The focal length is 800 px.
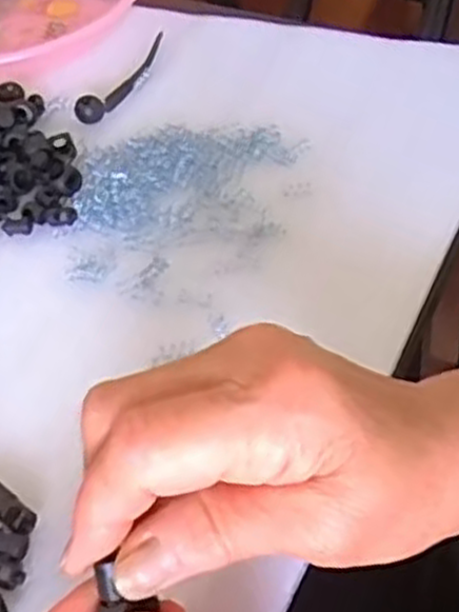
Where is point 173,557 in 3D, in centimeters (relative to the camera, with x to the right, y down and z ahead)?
(-1.5, 7.1, 24.0)

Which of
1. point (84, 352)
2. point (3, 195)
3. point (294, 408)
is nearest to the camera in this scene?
point (294, 408)

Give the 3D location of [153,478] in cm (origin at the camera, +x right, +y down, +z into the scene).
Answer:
(-2.0, 4.5, 22.1)

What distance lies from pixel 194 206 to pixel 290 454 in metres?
0.23

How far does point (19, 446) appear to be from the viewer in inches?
13.64

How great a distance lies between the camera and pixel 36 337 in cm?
38.5

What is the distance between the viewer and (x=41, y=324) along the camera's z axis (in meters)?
0.39

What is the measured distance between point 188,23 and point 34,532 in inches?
14.23

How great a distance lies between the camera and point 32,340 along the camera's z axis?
0.38 meters

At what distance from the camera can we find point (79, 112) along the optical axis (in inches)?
19.36

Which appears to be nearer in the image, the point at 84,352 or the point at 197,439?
the point at 197,439

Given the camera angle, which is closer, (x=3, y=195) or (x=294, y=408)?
(x=294, y=408)

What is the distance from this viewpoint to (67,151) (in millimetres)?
470

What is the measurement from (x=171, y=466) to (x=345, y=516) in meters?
0.05

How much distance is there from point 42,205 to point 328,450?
26.8 cm

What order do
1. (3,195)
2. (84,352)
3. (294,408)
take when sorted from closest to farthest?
(294,408), (84,352), (3,195)

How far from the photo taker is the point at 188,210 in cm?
42.6

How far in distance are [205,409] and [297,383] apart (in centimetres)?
2.6

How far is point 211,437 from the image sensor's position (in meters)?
0.22

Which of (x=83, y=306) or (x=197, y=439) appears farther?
(x=83, y=306)

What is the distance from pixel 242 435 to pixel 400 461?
0.150ft

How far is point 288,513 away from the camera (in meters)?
0.22

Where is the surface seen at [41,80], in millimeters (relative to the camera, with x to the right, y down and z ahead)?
(-118, -143, 515)
